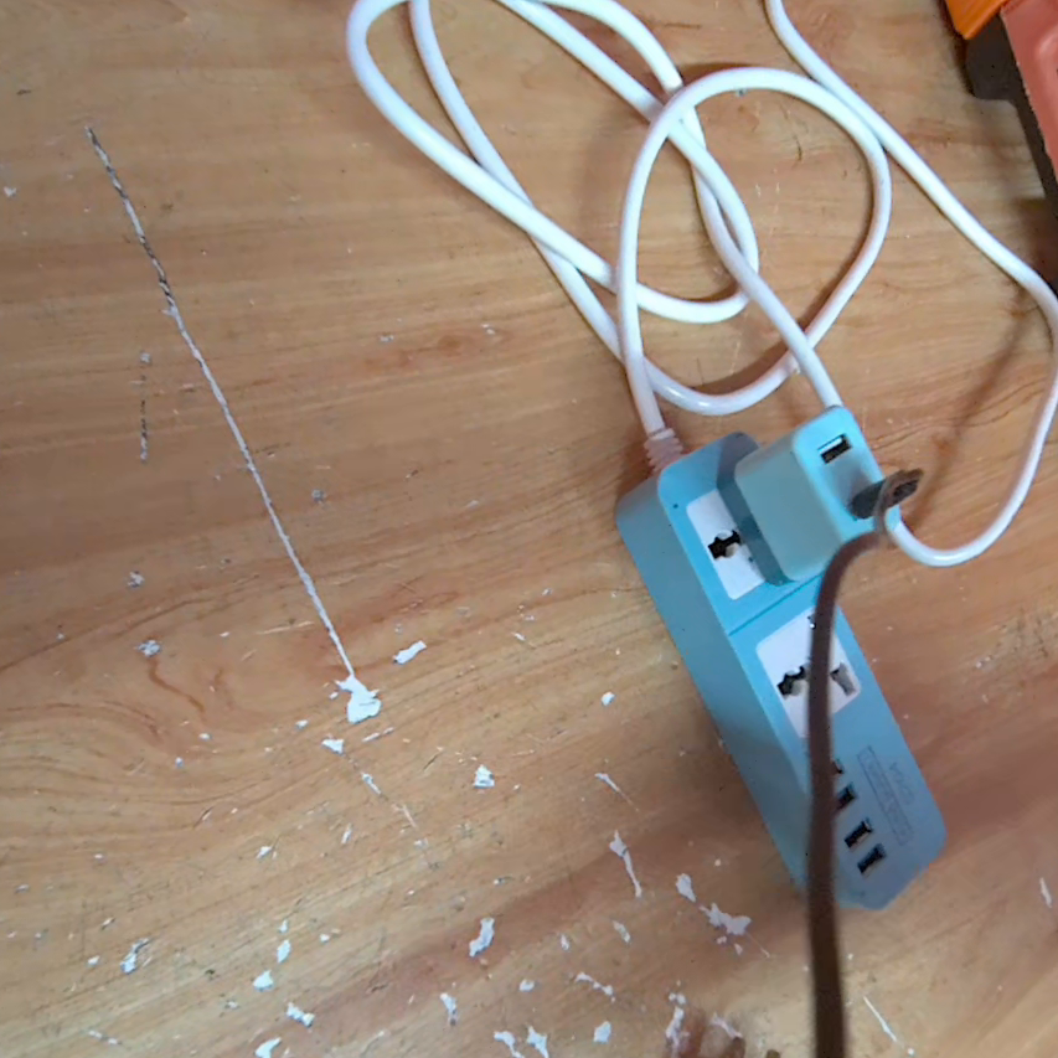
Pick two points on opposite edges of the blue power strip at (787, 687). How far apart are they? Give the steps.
True size ≈ 15.6 cm
Edges: (676, 464), (892, 896)
Apparent size = √((892 - 676)² + (896 - 464)²) = 483 px
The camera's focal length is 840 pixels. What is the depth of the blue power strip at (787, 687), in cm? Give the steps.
Distance = focal length · true size / apparent size = 840 · 15.6 / 483 = 27.1 cm
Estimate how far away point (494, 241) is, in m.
0.298
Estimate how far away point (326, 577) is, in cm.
25.2
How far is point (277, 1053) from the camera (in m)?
0.225
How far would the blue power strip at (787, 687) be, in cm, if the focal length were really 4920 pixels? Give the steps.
Distance = focal length · true size / apparent size = 4920 · 15.6 / 483 = 158.9 cm
